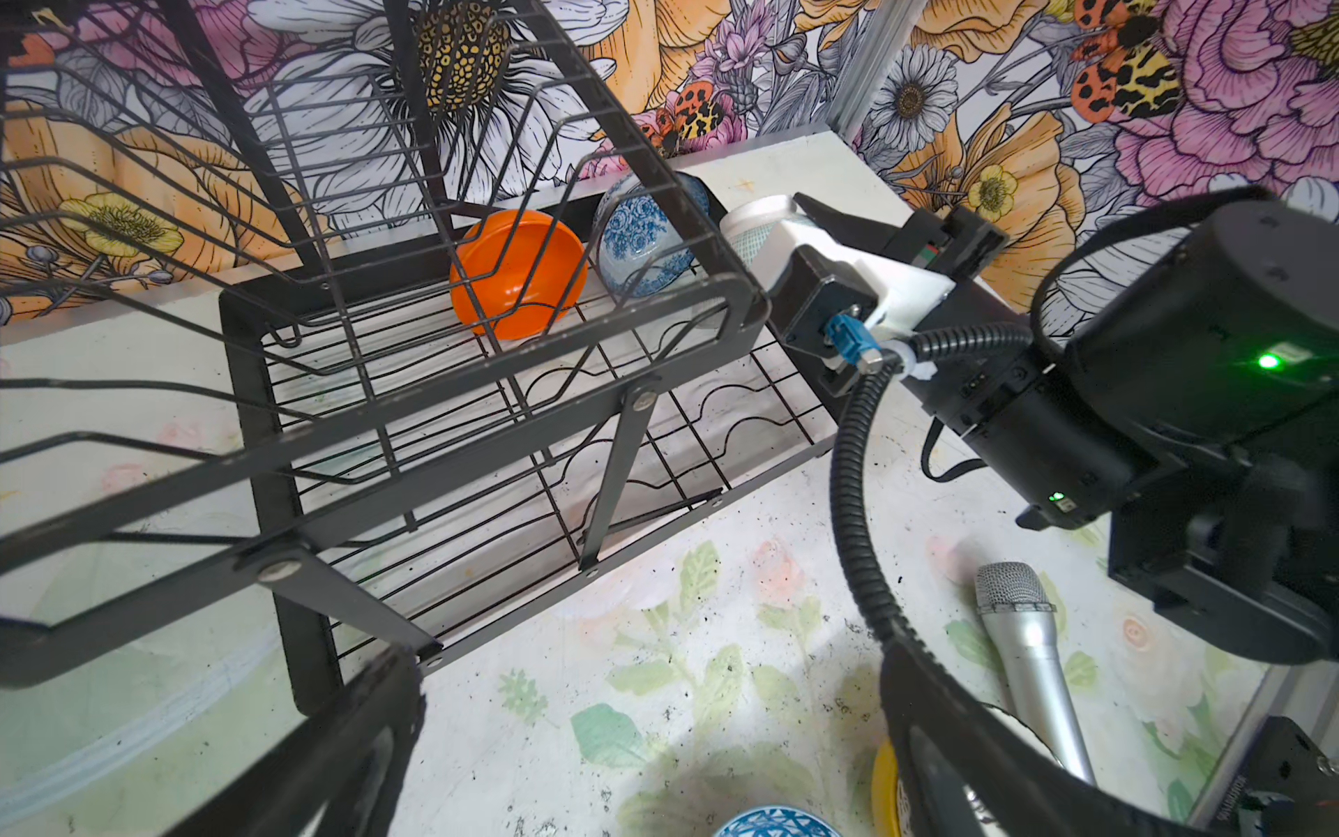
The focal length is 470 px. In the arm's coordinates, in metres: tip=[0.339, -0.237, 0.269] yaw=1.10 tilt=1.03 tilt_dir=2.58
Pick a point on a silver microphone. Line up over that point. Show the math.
Silver microphone: pixel (1015, 612)
Spot straight below the gripper: (589, 705)
Gap right in the picture: about 0.306 m
Gap up in the picture: about 0.053 m
Picture right, in the arm's axes = (cos(yaw), sin(yaw)) = (cos(1.10), sin(1.10)) = (0.454, 0.891)
Picture up, in the arm's axes = (-sin(yaw), cos(yaw)) = (-0.891, 0.454)
Move = gap right * picture right + gap up * picture up = 0.306 * (0.454, 0.891) + 0.053 * (-0.891, 0.454) = (0.092, 0.297) m
Target = tip + move = (0.339, -0.237) + (0.092, 0.297) = (0.431, 0.060) m
Length of the move = sqrt(0.092^2 + 0.297^2) = 0.311 m
Lined up already (within 0.02 m)? 0.311 >= 0.02, so no
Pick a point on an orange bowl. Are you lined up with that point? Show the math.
Orange bowl: pixel (495, 259)
Spot straight below the gripper: (589, 705)
Gap right in the picture: about -0.095 m
Gap up in the picture: about 0.277 m
Picture right, in the arm's axes = (cos(yaw), sin(yaw)) = (cos(1.10), sin(1.10)) = (0.454, 0.891)
Picture up, in the arm's axes = (-sin(yaw), cos(yaw)) = (-0.891, 0.454)
Move = gap right * picture right + gap up * picture up = -0.095 * (0.454, 0.891) + 0.277 * (-0.891, 0.454) = (-0.290, 0.041) m
Target = tip + move = (0.339, -0.237) + (-0.290, 0.041) = (0.049, -0.196) m
Length of the move = sqrt((-0.290)^2 + 0.041^2) = 0.293 m
Lined up (within 0.02 m)? 0.293 >= 0.02, so no
